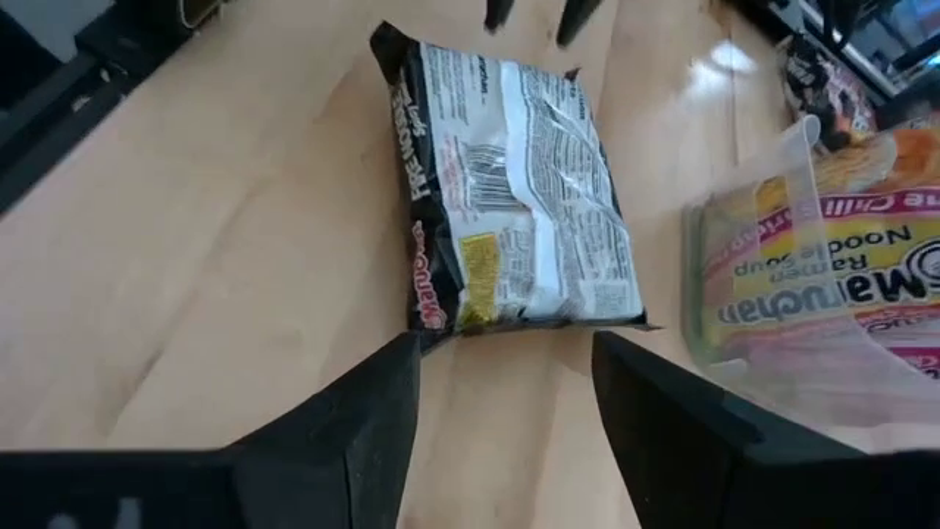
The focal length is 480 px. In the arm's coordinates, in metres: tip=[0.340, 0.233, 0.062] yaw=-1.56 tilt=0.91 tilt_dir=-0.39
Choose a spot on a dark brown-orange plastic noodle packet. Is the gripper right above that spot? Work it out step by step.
Dark brown-orange plastic noodle packet: at (520, 254)
Going straight down, the gripper lands at: (400, 405)
Error right in the image: about 0.031 m
Error up in the image: about 0.051 m
Image right, in the arm's axes = (cos(yaw), sin(yaw)) = (cos(-1.56), sin(-1.56)) = (0.011, -1.000)
Image up, in the arm's axes = (-sin(yaw), cos(yaw)) = (1.000, 0.011)
Move = error right * image right + error up * image up = 0.031 * (0.011, -1.000) + 0.051 * (1.000, 0.011) = (0.051, -0.030) m
New position = tip + move = (0.340, 0.233) + (0.051, -0.030) = (0.391, 0.203) m
Distance to move = sqrt(0.051^2 + (-0.030)^2) = 0.059 m
Lined up (within 0.02 m)? 0.059 >= 0.02, so no
